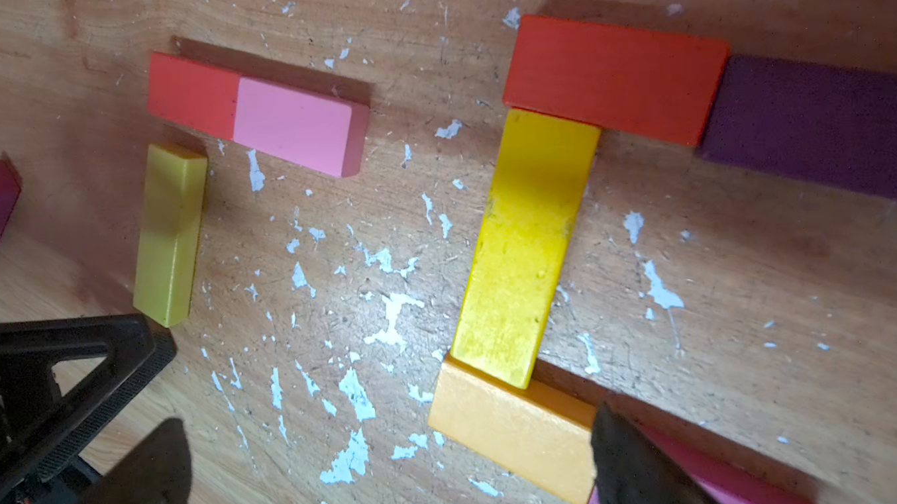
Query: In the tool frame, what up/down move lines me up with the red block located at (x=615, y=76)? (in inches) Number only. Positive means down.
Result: -2.2
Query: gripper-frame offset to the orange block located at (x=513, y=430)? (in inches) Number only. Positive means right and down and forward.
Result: 1.7, 2.3, 1.8
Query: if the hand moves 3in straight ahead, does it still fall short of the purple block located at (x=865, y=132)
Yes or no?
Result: No
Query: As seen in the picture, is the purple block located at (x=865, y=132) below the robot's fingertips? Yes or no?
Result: No
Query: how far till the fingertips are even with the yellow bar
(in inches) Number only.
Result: 2.6
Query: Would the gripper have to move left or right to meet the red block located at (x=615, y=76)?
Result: right
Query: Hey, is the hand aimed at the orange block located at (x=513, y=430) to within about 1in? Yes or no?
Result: No
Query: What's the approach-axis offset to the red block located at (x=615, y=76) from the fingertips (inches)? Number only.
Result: 3.0
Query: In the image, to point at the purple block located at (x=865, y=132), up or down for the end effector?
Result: up
